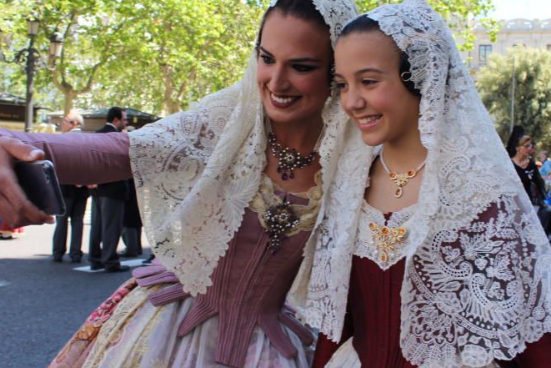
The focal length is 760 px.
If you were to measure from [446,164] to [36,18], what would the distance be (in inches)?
719

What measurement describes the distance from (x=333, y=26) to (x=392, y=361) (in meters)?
0.92

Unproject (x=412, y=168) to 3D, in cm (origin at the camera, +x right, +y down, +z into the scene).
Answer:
(35, -4, 194)

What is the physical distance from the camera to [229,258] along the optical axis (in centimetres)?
220

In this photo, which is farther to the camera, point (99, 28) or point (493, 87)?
point (493, 87)

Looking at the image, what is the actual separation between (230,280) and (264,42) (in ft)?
2.24

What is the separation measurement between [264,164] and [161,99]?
32.1 m

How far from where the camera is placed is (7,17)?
20.0m

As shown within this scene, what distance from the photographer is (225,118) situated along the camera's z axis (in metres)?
2.29

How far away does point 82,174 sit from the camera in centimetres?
189

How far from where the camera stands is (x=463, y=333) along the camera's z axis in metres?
1.77

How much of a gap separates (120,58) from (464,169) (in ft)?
81.7

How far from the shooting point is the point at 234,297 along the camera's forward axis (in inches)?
85.9

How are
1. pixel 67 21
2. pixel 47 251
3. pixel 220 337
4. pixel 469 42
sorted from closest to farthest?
pixel 220 337 < pixel 47 251 < pixel 67 21 < pixel 469 42

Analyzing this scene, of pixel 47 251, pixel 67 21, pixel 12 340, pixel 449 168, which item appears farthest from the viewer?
pixel 67 21

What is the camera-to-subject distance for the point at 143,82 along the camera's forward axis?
109ft

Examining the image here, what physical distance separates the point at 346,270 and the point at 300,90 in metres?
0.54

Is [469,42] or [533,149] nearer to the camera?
[533,149]

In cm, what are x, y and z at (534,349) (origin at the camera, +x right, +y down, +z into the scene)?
(59, 38, 175)

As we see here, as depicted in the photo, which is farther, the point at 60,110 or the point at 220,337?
the point at 60,110

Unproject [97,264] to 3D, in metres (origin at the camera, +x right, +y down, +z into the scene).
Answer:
(-2.13, 0.96, 9.23)

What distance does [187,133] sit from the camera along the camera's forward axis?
223 centimetres

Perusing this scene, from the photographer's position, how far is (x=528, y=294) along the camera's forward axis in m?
1.76
